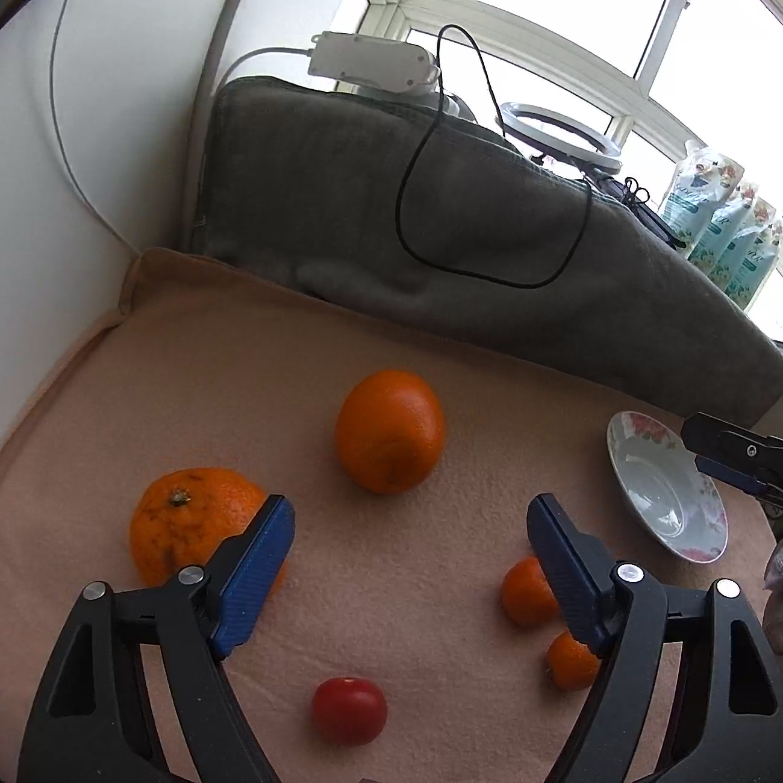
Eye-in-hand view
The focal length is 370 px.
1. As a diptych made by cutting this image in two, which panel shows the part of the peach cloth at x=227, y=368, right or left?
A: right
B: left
B: left
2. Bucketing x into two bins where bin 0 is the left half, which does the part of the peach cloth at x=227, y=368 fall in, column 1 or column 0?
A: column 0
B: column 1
A: column 0
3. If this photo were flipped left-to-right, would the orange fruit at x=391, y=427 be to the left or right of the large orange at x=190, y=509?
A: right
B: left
B: left
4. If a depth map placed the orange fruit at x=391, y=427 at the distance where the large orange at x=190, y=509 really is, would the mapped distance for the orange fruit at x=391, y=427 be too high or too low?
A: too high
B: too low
B: too low
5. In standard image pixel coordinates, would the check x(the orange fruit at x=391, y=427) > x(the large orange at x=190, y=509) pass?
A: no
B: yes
B: yes
